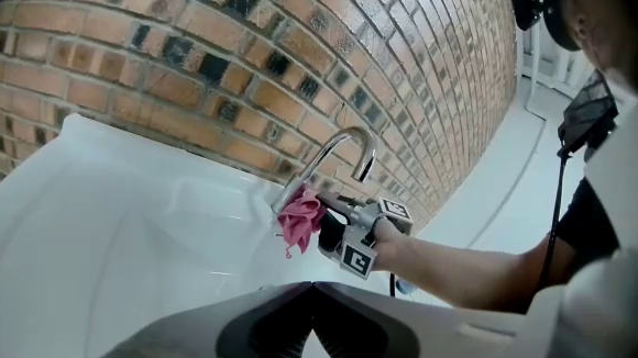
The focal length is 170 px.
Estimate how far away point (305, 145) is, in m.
0.393
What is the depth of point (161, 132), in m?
0.249
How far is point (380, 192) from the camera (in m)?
0.641
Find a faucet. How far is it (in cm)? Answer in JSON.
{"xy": [363, 135], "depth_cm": 24.9}
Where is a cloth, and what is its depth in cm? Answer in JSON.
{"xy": [299, 220], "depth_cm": 33.6}
